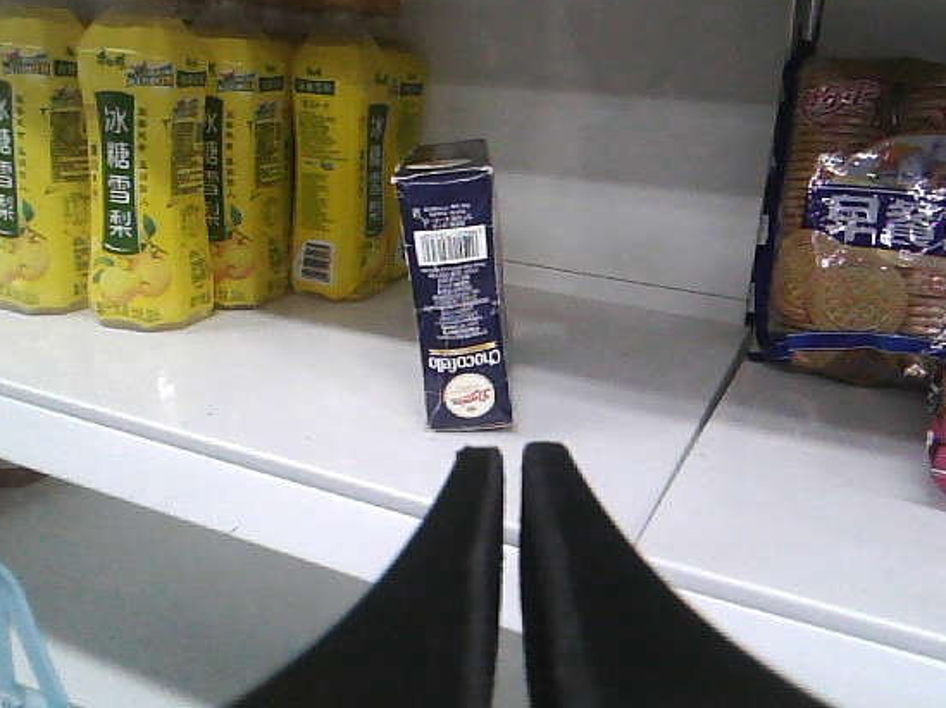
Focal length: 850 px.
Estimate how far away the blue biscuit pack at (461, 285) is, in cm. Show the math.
Physical span ~ 3.9 cm
Opposite edges: (412, 289), (500, 282)
Span in the image = sqrt((500 - 412)**2 + (289 - 282)**2) = 88 px
Distance from the camera = focal length * physical span / span in the image = 850 * 3.9 / 88 = 37.7 cm
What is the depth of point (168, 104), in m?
0.475
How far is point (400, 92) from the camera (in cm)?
62.0
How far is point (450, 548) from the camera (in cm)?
8.7
